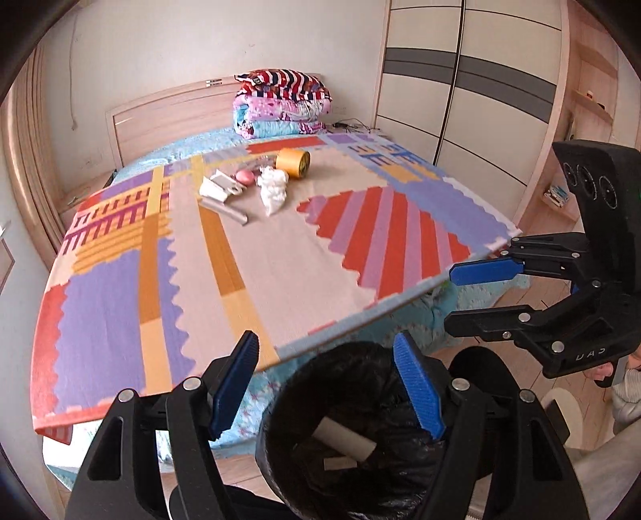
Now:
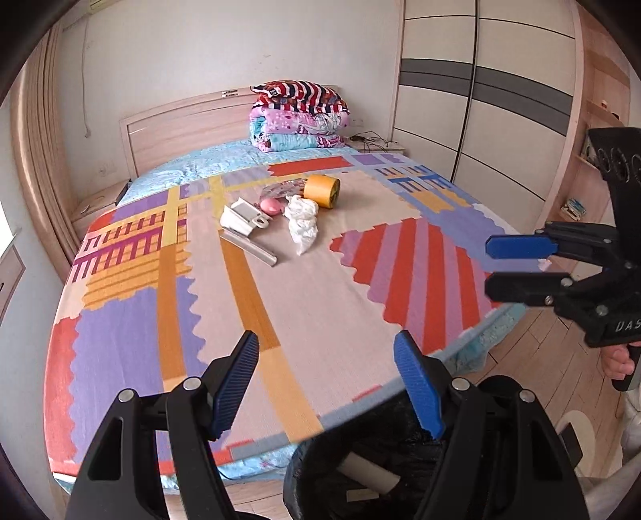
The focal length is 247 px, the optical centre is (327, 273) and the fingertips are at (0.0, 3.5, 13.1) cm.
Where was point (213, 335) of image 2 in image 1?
[187, 281]
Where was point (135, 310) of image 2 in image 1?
[120, 269]
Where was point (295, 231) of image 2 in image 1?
[266, 196]
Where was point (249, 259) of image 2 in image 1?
[223, 220]
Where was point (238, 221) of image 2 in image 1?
[215, 190]
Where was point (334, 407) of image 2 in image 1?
[290, 340]
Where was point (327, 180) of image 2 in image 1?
[297, 152]
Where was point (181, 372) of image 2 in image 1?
[156, 315]
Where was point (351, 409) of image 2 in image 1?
[306, 342]
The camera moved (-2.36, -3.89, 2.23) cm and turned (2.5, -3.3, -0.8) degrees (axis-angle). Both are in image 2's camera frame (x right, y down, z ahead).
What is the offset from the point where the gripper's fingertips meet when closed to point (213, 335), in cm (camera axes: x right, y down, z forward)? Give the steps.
Match in image 1: (187, 281)
Lens distortion: too large to triangulate
Depth by eye ≈ 20.2 cm
Right of the camera ≈ -10.3 cm
Down from the camera ≈ 5.6 cm
From the fingertips = (right, down, depth) − fingertips = (-10.3, 5.6, 20.2) − (0.0, 3.5, 13.1) = (-10.3, 2.1, 7.1) cm
Would the fingertips close on that exact spot? no
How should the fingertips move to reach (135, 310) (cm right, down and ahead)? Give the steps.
Match in image 1: (120, 269)
Lens distortion: too large to triangulate
Depth by eye ≈ 20.8 cm
Right of the camera ≈ -21.1 cm
Down from the camera ≈ 4.0 cm
From the fingertips = (right, down, depth) − fingertips = (-21.1, 4.0, 20.8) − (0.0, 3.5, 13.1) = (-21.1, 0.5, 7.7) cm
Would the fingertips close on that exact spot? no
